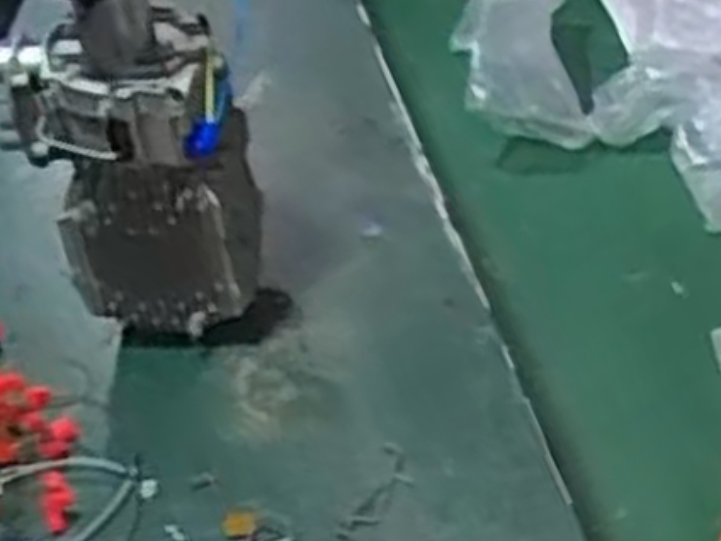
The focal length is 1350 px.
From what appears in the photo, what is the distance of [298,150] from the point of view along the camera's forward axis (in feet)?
4.052

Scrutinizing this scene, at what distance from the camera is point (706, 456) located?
1.790 m

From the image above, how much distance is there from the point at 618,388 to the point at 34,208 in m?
0.972

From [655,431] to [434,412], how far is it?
948 mm

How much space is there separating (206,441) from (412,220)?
0.301 m

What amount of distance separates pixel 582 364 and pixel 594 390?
0.066 metres

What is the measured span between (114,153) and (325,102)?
384 millimetres

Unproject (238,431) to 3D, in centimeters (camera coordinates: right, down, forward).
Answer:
(-8.7, 11.5, 96.5)

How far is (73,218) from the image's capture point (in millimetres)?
979

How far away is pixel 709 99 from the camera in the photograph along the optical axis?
2.352m

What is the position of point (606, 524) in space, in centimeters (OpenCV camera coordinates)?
(31.8, 32.8, 171.3)

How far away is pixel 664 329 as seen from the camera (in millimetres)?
2014

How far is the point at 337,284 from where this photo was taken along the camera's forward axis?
1.096 meters

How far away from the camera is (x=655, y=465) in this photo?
1.777 metres

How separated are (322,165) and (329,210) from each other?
0.068 metres

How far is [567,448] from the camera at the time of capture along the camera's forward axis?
1.840m

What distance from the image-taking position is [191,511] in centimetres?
89.9

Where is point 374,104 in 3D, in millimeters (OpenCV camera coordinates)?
(14, -152, 1266)
